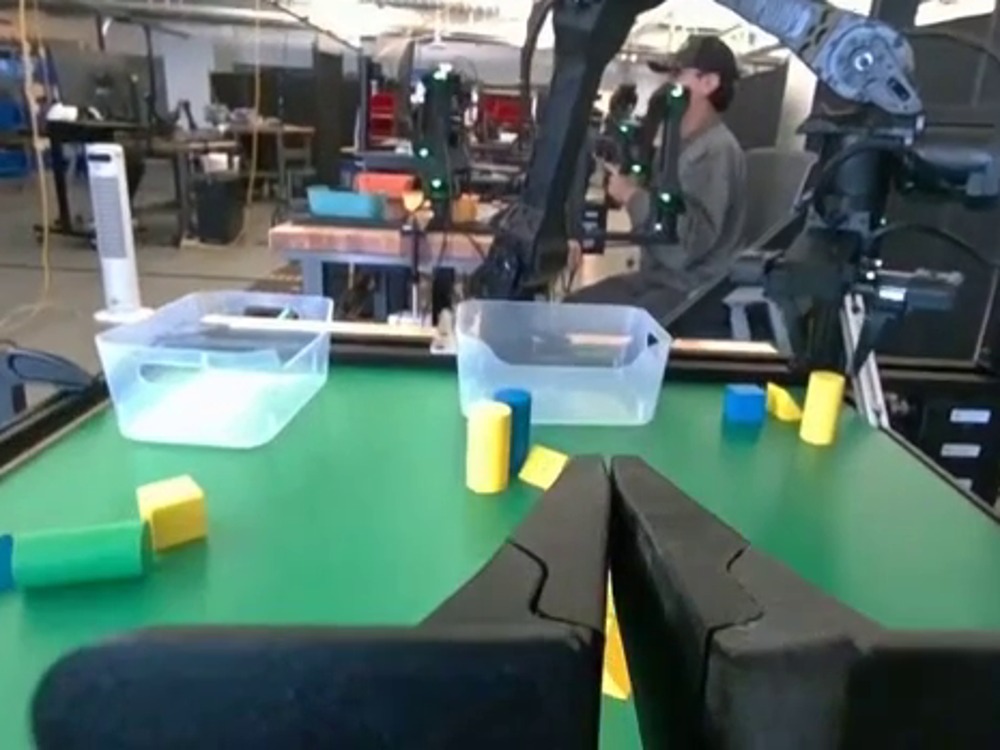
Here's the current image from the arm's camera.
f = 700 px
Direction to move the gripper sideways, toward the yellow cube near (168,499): left.
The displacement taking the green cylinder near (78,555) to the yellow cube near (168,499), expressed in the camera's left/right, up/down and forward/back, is 3 cm to the right, 2 cm up and 5 cm forward.
